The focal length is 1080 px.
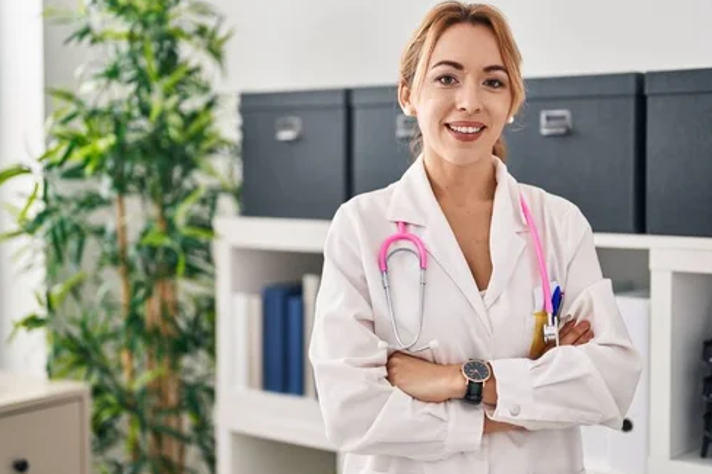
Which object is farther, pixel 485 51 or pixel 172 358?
pixel 172 358

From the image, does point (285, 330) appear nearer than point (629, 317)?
No

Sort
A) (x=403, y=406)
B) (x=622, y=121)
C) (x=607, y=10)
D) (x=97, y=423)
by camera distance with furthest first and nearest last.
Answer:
(x=97, y=423) → (x=607, y=10) → (x=622, y=121) → (x=403, y=406)

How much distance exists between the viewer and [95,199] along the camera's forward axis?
112 inches

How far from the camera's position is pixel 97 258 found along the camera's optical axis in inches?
124

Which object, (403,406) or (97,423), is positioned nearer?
(403,406)

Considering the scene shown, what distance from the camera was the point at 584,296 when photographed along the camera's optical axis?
1.70m

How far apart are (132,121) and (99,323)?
603 mm

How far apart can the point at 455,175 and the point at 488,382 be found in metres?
0.35

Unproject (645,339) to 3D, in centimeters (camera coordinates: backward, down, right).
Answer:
(-211, 20, 57)

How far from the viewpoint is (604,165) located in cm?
214

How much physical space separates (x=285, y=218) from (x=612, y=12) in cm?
92

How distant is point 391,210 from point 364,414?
0.33 metres

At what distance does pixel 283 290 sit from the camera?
2673 millimetres

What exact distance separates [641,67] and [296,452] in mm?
1356

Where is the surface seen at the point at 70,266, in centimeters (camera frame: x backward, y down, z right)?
(-314, 8, -83)

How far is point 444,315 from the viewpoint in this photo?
1.66 metres

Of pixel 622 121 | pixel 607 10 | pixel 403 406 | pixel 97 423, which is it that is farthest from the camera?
pixel 97 423

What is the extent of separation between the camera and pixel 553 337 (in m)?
1.66

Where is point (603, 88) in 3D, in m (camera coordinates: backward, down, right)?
(-2.13, -0.29, 0.49)

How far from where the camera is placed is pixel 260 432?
268 centimetres

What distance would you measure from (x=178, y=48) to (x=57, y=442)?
119 centimetres

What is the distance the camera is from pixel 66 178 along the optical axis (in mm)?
2840
